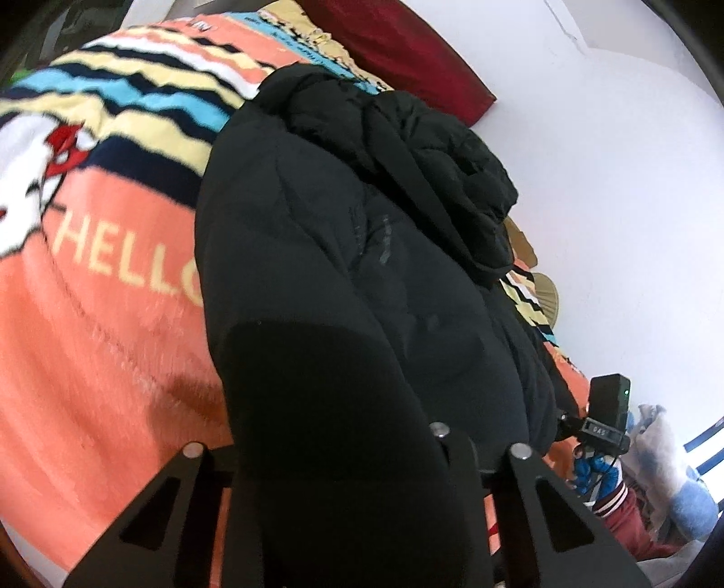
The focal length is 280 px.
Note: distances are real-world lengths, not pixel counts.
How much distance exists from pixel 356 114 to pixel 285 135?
0.316 ft

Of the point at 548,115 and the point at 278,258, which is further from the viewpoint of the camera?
the point at 548,115

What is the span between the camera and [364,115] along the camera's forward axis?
0.24 m

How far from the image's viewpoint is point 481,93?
133.0 cm

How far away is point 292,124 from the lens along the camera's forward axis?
0.22 metres

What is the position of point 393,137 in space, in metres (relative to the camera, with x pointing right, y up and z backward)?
(0.034, 0.159, -0.230)

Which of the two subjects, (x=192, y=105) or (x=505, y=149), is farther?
(x=505, y=149)

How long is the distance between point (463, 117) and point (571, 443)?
193.4 centimetres

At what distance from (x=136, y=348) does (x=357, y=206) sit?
0.547 ft

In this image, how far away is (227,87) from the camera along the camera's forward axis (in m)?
0.25

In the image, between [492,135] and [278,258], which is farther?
[492,135]

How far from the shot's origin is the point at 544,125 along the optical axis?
1.06m

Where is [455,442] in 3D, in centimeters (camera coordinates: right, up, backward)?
(2.9, -4.1, -7.1)

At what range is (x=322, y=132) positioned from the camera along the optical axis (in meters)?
0.22

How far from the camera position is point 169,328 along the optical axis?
0.371 feet

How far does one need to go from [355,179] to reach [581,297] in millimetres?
1048

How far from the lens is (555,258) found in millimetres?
938
